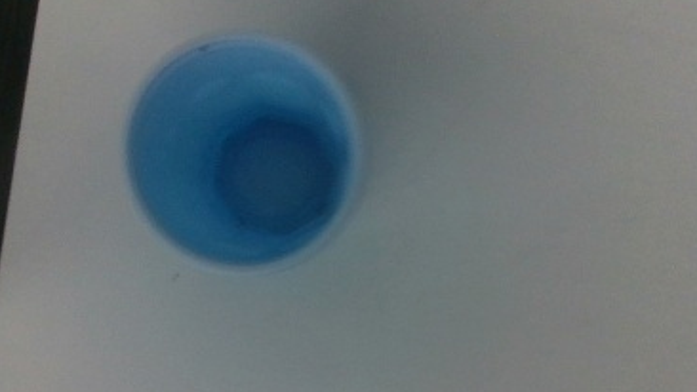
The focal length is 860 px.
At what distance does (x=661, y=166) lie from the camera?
31.1 centimetres

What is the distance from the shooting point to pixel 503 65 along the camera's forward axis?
32.0cm

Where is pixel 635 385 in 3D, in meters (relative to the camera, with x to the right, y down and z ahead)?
(0.101, 0.067, 0.302)

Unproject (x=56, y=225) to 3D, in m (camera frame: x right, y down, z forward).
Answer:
(-0.109, 0.011, 0.320)

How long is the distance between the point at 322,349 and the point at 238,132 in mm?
85

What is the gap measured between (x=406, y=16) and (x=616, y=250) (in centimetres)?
11.4

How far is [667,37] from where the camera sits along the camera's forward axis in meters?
0.319

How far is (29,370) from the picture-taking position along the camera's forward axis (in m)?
0.317

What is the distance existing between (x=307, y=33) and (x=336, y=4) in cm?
1.5

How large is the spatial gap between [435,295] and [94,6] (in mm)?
167

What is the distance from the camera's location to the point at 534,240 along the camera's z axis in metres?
0.309

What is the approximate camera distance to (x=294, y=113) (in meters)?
0.309

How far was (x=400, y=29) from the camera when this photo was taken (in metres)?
0.323

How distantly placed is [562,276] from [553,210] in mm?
24

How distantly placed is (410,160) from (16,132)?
0.151 m

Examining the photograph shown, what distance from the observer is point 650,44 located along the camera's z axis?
1.048 ft

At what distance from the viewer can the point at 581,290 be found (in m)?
0.306

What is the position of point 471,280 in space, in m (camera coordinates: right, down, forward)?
(0.044, 0.030, 0.309)
